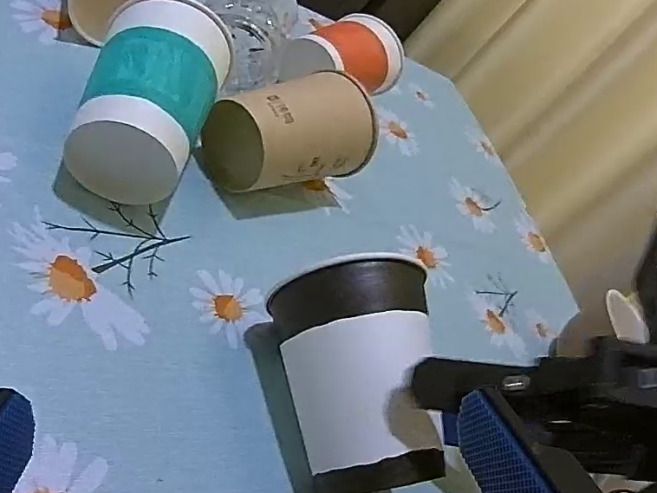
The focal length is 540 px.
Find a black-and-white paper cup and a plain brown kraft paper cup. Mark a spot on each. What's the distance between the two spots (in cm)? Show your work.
Black-and-white paper cup: pixel (350, 321), depth: about 20.1 cm
Plain brown kraft paper cup: pixel (302, 128), depth: about 27.9 cm
Difference across the image: about 9.1 cm
Depth difference = 27.9 - 20.1 = 7.8 cm
Distance = sqrt(difference across the image^2 + depth difference^2) = sqrt(9.1^2 + 7.8^2) = 12.0 cm
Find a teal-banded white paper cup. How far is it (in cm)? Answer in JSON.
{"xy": [158, 74], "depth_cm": 22.7}
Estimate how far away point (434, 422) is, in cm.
20.0
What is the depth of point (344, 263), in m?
0.21
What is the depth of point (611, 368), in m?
0.12
